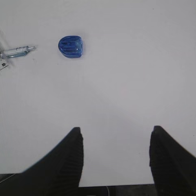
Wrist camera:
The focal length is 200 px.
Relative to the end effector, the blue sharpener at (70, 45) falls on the left.
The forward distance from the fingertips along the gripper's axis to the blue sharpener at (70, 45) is 251 millimeters.
